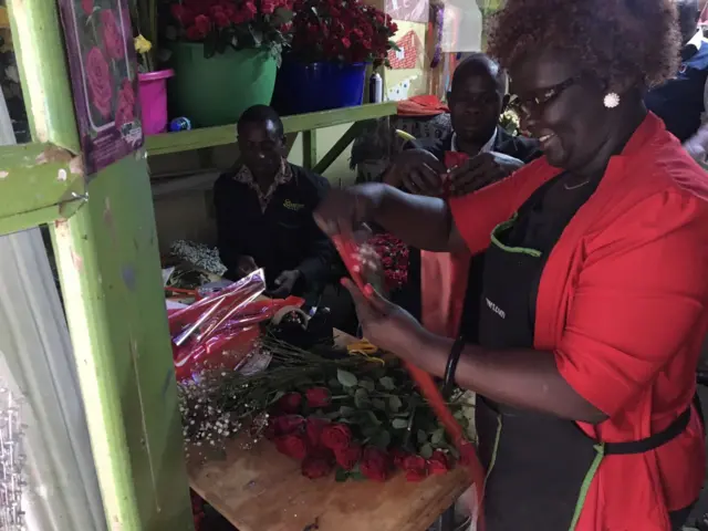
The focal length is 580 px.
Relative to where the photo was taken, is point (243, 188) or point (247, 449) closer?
point (247, 449)

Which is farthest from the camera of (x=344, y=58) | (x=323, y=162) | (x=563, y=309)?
(x=323, y=162)

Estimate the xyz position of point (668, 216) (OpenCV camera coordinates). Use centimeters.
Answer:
(39, -6, 72)

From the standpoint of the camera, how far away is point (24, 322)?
66 centimetres

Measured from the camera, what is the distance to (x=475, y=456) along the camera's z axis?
3.69 ft

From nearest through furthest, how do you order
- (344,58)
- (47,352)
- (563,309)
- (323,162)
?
(47,352), (563,309), (344,58), (323,162)

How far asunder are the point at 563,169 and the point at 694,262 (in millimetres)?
323

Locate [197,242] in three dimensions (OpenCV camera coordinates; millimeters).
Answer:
(-697, -101, 2592)

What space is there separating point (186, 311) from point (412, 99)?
7.11 feet

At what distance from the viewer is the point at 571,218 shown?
2.88 ft

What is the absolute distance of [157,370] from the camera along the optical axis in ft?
2.67

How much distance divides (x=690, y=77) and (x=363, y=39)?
53.9 inches

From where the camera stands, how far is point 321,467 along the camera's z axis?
1093 mm

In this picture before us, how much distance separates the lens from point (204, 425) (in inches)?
46.8

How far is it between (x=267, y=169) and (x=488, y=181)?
1017 millimetres

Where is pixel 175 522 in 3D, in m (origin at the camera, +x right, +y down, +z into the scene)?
(-0.28, 0.40, 0.91)

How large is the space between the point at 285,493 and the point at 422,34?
3096 millimetres

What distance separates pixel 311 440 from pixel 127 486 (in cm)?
44

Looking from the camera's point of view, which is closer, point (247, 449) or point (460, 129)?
point (247, 449)

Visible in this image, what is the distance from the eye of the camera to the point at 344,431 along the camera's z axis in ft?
3.62

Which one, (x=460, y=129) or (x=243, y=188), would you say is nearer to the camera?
(x=460, y=129)

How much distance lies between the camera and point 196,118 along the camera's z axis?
63.6 inches

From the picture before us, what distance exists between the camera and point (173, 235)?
2.53m
